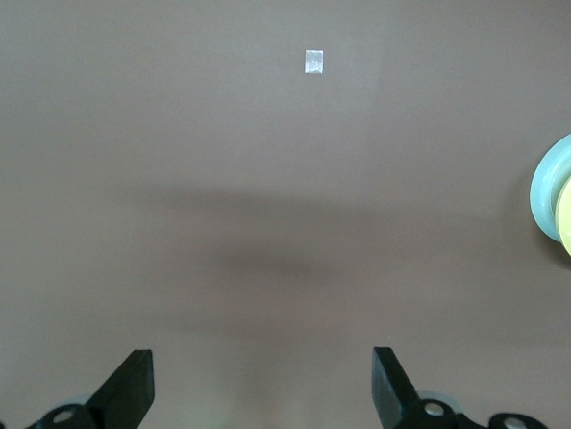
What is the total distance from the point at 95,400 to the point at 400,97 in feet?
1.652

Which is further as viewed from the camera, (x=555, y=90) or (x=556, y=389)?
(x=556, y=389)

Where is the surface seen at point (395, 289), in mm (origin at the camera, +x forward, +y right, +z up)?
(585, 173, -118)

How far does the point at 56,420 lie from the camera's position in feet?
0.331

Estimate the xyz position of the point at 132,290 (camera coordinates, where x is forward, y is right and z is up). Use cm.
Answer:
(59.1, -24.4, -12.0)

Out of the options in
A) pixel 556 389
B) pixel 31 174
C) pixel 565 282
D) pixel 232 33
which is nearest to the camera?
pixel 232 33

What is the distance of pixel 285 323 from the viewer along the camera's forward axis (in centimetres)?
60.3

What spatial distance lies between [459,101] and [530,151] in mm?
129

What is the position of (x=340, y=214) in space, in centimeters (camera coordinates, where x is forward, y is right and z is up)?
(55.7, 8.2, -0.1)

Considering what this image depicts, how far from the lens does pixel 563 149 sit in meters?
0.516

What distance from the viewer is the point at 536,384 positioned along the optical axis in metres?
0.626

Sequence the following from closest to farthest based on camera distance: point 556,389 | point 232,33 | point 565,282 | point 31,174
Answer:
point 232,33, point 31,174, point 565,282, point 556,389

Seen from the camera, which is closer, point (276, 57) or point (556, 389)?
point (276, 57)

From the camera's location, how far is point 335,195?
0.549 m

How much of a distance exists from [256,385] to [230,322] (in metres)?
0.127

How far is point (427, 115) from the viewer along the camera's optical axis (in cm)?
51.9

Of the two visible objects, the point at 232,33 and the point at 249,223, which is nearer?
the point at 232,33

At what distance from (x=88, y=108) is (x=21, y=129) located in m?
0.105

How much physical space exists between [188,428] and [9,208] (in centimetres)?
47.3

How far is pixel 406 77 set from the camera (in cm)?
50.6

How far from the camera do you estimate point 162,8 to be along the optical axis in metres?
0.487

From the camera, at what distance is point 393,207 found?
0.553m

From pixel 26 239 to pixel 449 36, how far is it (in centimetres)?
68.2
